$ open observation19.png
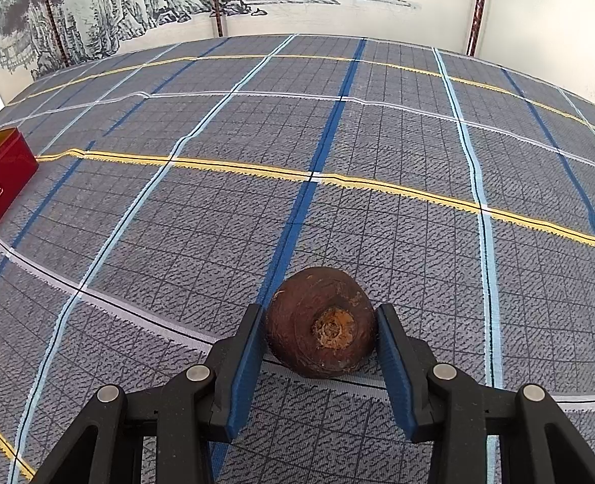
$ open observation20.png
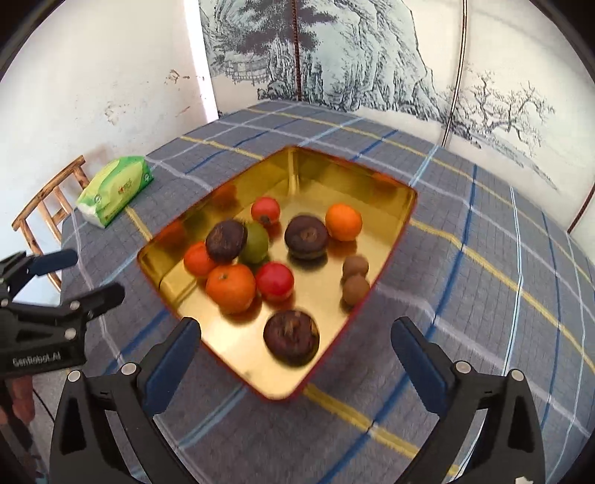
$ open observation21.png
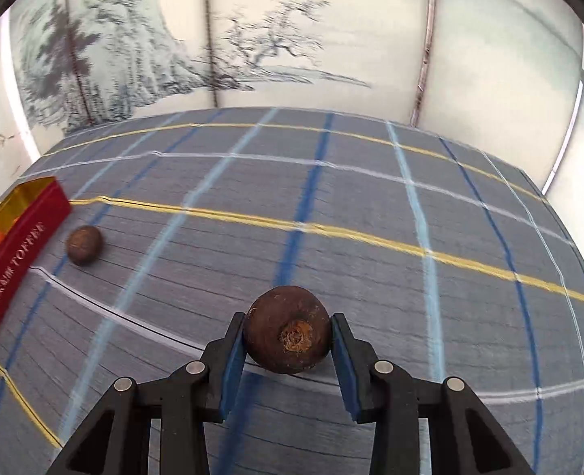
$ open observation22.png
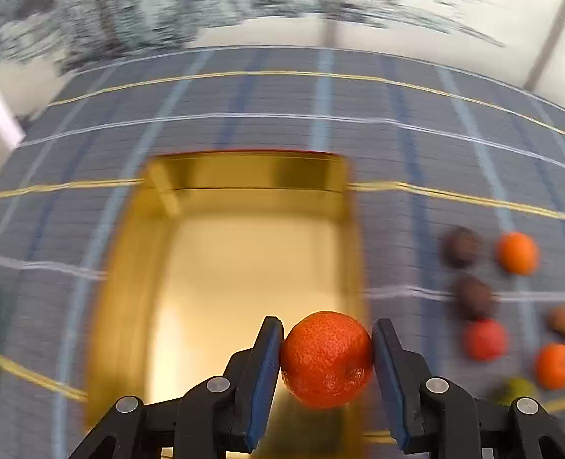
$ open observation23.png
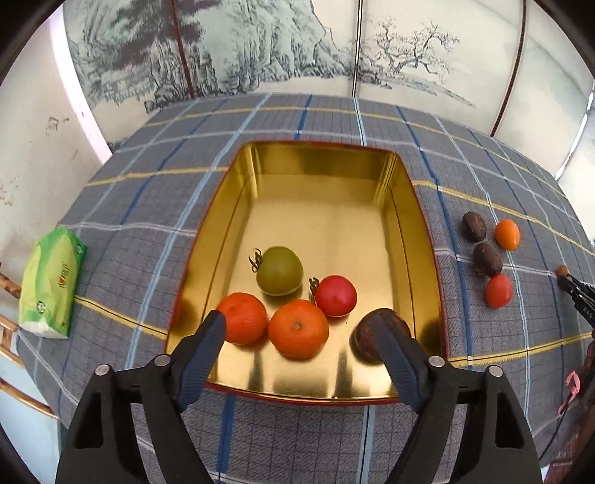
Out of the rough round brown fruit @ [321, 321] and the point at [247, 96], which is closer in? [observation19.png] the rough round brown fruit @ [321, 321]
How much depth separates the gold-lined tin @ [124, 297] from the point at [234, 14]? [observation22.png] I'd say 302 millimeters.
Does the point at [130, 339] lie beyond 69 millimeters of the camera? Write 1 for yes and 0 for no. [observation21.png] 1
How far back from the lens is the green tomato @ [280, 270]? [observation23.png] Approximately 165 millimeters.
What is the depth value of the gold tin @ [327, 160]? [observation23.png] 245 millimeters.
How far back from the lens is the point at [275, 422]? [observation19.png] Looks like 102 millimeters.
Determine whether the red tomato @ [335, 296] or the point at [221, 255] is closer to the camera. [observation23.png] The red tomato @ [335, 296] is in front.
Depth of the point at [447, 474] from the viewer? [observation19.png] 42 millimeters, roughly.
